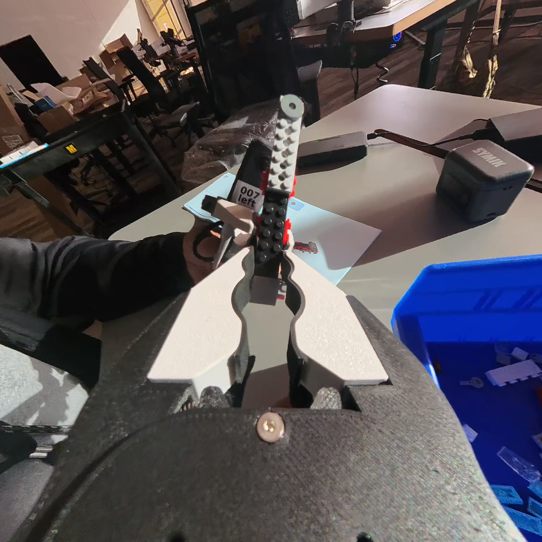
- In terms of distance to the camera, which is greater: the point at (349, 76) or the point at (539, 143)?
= point at (349, 76)
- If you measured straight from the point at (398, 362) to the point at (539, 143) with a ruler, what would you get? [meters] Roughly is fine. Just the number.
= 0.42
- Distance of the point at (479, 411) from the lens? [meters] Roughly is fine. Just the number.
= 0.17
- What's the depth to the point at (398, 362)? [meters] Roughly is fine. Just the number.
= 0.07
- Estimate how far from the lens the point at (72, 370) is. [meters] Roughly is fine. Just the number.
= 0.29
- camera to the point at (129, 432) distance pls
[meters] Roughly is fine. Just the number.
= 0.05
